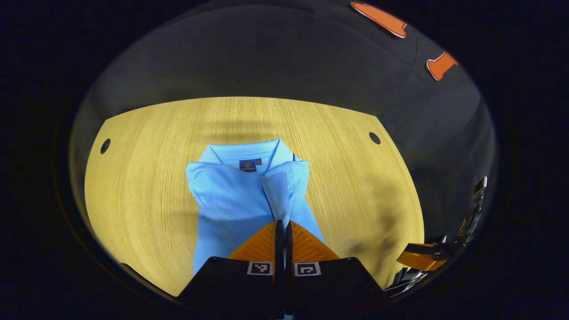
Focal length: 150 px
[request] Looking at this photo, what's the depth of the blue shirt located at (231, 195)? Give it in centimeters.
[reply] Close to 20.0 centimeters.
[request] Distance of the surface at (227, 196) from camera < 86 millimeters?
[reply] No.
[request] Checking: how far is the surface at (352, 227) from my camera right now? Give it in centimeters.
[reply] Looks like 22.4 centimeters.
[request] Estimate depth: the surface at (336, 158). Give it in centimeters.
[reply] 29.4 centimeters, roughly.
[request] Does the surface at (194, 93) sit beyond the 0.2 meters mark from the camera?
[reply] Yes.
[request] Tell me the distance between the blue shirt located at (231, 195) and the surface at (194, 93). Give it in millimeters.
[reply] Close to 336 millimeters.
